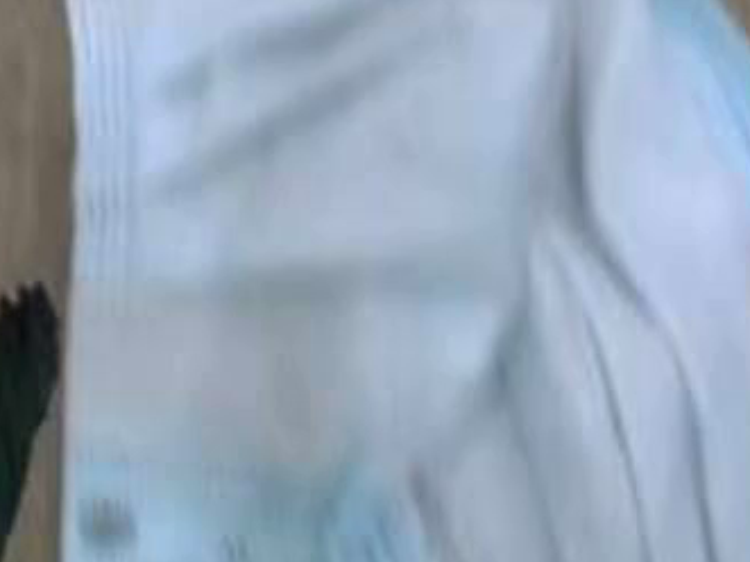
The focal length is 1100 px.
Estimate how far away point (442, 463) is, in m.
0.141
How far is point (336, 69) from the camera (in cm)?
14.1
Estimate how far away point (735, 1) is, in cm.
15.7
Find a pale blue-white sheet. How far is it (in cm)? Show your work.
Position in the image: (422, 250)
Edge pixels: (61, 485), (745, 36)
Size in the image = sqrt((745 - 61)^2 + (485 - 36)^2) = 818 px
Actual size: about 10.1 cm
Distance = focal length * actual size / size in the image = 1100 * 10.1 / 818 = 13.6 cm
